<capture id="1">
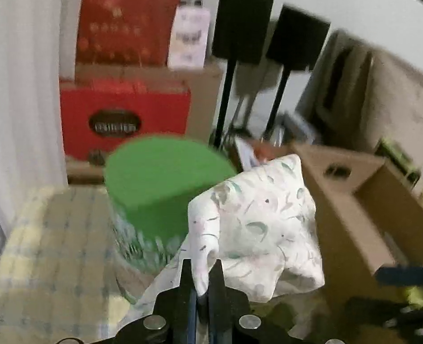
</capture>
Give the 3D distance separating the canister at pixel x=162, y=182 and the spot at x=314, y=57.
0.916 meters
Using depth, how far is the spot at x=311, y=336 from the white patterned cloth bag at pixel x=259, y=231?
0.202 meters
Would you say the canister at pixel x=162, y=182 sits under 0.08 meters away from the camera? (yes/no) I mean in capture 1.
No
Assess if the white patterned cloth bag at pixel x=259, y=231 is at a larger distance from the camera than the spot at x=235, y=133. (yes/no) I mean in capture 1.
No
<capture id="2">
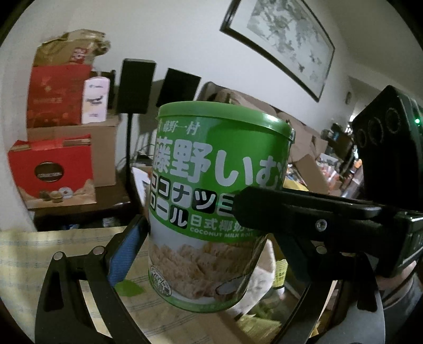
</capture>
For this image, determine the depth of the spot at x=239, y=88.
1.172 meters
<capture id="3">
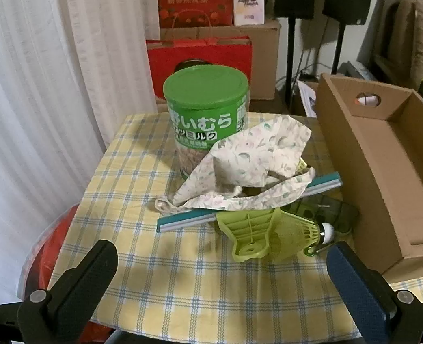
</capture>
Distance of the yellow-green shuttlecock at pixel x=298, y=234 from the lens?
0.256 meters
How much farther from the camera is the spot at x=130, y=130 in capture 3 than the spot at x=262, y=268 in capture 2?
0.220 meters
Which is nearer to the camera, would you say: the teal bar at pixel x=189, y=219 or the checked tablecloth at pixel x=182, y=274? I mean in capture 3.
The checked tablecloth
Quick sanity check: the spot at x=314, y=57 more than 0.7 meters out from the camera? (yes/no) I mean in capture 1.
Yes
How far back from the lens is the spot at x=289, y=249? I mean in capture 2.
0.076 meters
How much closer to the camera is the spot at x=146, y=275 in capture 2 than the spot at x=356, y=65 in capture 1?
0.722 meters
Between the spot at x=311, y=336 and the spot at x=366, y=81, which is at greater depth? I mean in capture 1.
The spot at x=366, y=81
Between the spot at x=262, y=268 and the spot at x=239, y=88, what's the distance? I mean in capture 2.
1.270 meters
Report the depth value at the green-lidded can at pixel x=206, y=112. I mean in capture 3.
0.262 meters
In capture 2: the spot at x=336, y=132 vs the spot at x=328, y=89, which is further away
The spot at x=336, y=132
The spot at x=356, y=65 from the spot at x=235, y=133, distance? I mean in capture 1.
0.578 meters
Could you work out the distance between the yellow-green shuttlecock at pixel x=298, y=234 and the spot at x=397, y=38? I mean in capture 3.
1.015 meters
